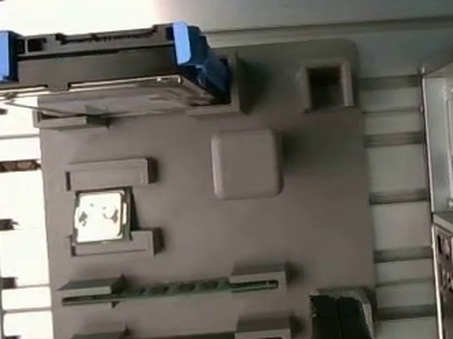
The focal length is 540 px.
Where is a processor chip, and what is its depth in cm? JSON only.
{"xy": [101, 218], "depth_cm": 35.2}
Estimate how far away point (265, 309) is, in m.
0.361
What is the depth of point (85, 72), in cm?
21.7
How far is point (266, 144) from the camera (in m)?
0.227
